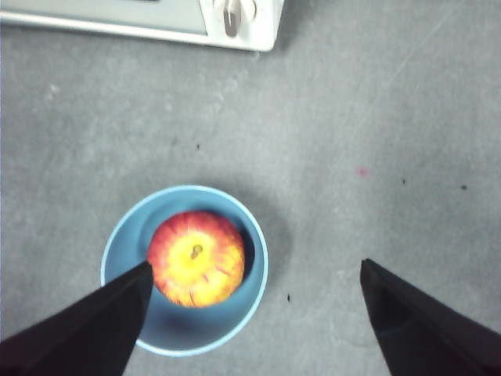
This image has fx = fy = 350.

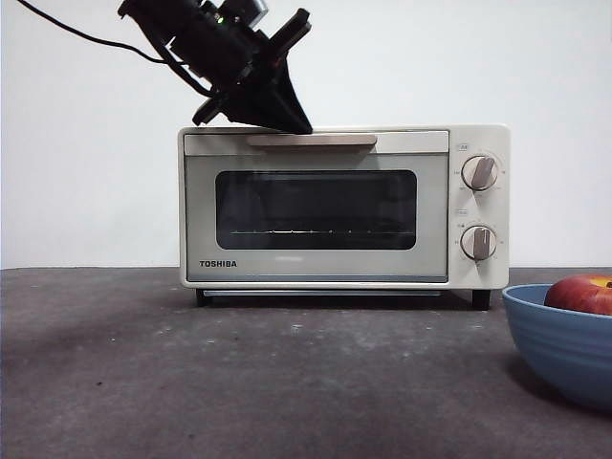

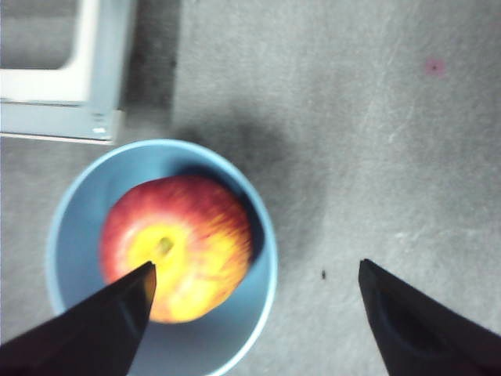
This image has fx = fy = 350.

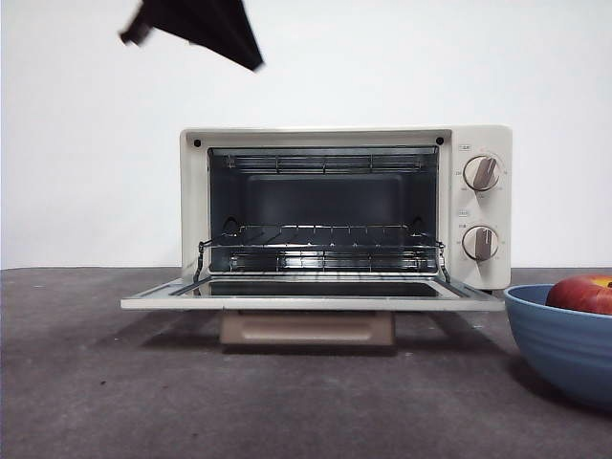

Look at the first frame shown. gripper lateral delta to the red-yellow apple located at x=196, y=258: left by 4.3 cm
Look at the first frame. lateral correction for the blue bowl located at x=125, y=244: left
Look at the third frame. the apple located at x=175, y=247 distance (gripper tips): 5.3 cm
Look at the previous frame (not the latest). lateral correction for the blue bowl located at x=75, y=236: left
